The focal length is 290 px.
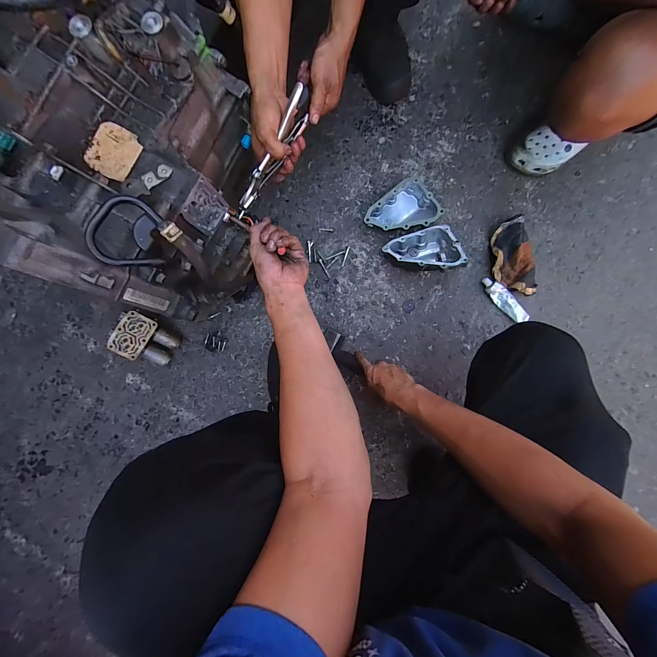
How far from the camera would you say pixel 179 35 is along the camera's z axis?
38.3 cm

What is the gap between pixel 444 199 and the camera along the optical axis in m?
0.68

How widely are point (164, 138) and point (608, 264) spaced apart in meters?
0.91

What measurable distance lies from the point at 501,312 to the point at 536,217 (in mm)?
233

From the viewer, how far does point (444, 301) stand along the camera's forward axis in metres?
0.68

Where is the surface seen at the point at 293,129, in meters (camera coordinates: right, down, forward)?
(-0.061, -0.353, 0.506)

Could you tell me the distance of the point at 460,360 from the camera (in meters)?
0.68

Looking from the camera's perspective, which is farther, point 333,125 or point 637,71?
point 333,125

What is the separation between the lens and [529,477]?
0.30 metres

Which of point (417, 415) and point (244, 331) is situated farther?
point (244, 331)

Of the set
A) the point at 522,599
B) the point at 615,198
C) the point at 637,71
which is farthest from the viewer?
the point at 615,198

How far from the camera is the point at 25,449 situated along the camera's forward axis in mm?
698

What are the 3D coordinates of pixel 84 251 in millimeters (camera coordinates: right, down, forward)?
(-281, -89, 329)

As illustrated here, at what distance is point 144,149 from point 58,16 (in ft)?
0.54

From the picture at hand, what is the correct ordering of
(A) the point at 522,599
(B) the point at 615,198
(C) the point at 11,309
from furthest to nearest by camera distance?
(C) the point at 11,309
(B) the point at 615,198
(A) the point at 522,599

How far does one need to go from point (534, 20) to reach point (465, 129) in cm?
25.6

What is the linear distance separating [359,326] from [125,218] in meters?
0.49

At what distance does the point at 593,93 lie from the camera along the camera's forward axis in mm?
356

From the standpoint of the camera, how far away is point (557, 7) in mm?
605

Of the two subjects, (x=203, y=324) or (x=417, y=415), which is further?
(x=203, y=324)

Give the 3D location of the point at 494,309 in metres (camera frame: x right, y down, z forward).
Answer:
(0.389, -0.044, 0.668)

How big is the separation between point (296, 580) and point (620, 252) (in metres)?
0.89

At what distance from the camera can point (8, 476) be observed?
694mm
